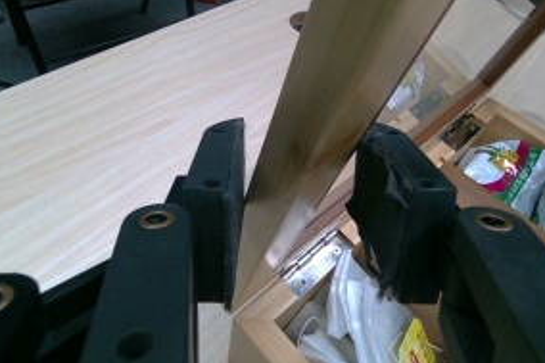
Someone faces the lens and wants the hinge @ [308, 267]. Starting from the yellow tag @ [421, 344], which way should they reach, their right or left?
Right
If we want the yellow tag @ [421, 344] and the hinge less likely to touch, which way should the yellow tag @ [421, 344] be nudged sideways in the picture, right or left?
Right
Scanning this photo from top to bottom, which of the yellow tag @ [421, 344] or the hinge do you reach last?
The yellow tag
